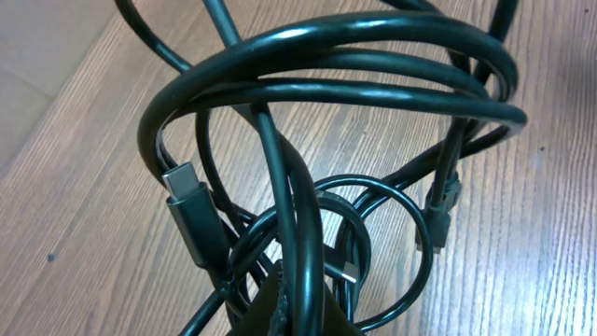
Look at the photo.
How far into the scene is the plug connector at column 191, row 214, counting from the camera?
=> Roughly 10.4 cm.
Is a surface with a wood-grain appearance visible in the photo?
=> Yes, it is.
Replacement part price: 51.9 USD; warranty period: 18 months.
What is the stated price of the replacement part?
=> 51.9 USD
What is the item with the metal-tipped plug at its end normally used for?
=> Charging or connecting electronic devices
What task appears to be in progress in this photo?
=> Handling or untangling cables
